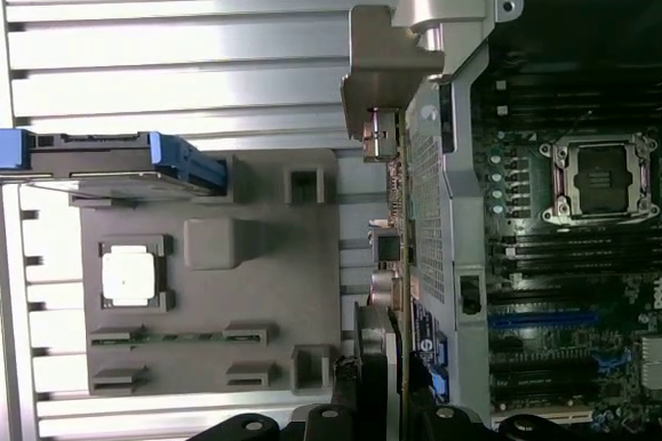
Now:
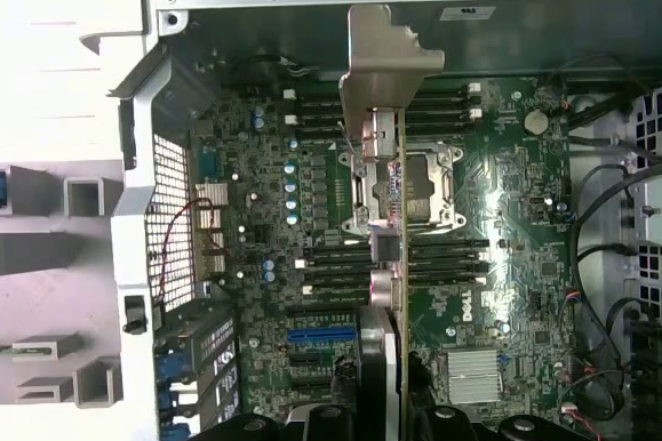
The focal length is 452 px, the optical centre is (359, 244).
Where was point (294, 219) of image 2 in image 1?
[500, 209]
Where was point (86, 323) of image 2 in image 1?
[282, 312]
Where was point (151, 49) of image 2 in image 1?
[487, 35]
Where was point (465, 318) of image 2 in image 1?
[657, 305]
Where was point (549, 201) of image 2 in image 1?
out of view
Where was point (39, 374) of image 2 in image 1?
[237, 361]
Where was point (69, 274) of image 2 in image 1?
[268, 264]
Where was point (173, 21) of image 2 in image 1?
[508, 8]
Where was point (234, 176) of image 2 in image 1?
hidden
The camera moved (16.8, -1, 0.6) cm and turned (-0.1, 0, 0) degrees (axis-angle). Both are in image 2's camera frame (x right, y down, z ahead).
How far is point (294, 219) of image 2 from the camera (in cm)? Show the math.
In image 1: (500, 209)
Lens distortion: small
Without the rotation = (500, 209) rotated by (0.1, 0, 0) degrees = (500, 208)
Shift in x = 500 − 294 = 206 px
Pixels from centre = 500 − 359 = 141 px
Depth = (focal length × move right − pixels from centre × move ahead) / shift = (452 × 16.8 − 141 × 0.6) / 206 = (7593.6 − 84.6) / 206 = 7509 / 206 = 36.5 cm
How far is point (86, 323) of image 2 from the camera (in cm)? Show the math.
In image 1: (282, 312)
Lens distortion: small
Without the rotation = (282, 312) rotated by (0.1, 0, 0) degrees = (282, 311)
Shift in x = 282 − 86 = 196 px
Pixels from centre = 282 − 359 = -77 px
Depth = (focal length × move right − pixels from centre × move ahead) / shift = (452 × 16.8 − (-77) × 0.6) / 196 = (7593.6 − (-46.2)) / 196 = 7639.8 / 196 = 39.0 cm
